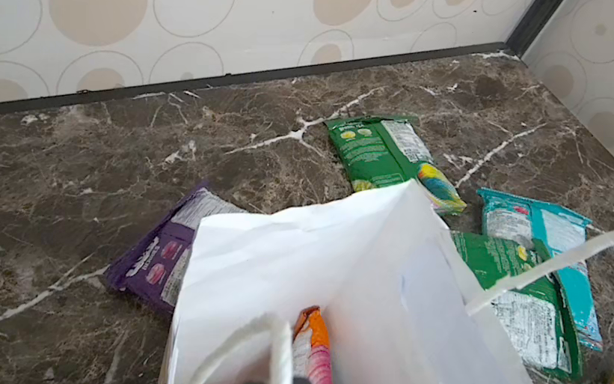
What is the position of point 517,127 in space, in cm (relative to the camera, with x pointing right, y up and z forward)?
(31.9, 9.6, 78.1)

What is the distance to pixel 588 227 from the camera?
695mm

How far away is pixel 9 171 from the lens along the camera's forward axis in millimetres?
484

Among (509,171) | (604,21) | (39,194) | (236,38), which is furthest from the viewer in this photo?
(604,21)

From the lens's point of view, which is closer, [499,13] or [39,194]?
[39,194]

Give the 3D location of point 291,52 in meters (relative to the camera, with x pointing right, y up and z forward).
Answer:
(-0.024, 0.193, 0.720)

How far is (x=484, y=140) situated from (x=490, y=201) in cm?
13.4

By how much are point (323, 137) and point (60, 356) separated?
1.210 ft

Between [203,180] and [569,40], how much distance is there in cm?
71.7

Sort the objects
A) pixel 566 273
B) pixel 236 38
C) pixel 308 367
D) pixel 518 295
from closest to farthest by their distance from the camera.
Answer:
1. pixel 308 367
2. pixel 518 295
3. pixel 566 273
4. pixel 236 38

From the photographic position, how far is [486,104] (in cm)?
79.1

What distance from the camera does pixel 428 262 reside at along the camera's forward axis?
0.860 feet

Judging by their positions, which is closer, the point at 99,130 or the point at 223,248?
the point at 223,248

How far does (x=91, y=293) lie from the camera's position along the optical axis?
0.447 meters

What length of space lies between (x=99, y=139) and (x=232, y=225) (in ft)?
1.235

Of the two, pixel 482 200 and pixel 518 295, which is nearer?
pixel 518 295

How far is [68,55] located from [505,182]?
577 millimetres

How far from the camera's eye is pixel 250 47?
2.212 feet

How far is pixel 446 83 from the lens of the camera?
792mm

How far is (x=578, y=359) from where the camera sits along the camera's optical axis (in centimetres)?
51.8

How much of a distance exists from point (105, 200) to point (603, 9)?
0.826 metres

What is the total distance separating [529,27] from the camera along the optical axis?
0.925 metres

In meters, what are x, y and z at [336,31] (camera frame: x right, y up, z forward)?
(0.042, 0.225, 0.728)
